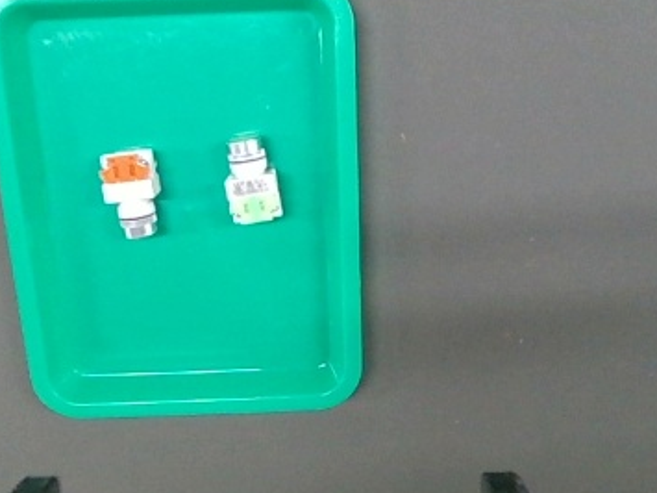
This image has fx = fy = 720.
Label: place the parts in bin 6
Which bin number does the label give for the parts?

The label says the parts go in bin 6.

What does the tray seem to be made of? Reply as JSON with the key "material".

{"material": "plastic"}

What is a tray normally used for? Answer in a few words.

Holding or carrying small items

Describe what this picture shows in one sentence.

A green tray on a dark grey surface holds two small white parts, one with an orange section and the other with a light green section.

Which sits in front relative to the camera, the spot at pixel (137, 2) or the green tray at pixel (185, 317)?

the spot at pixel (137, 2)

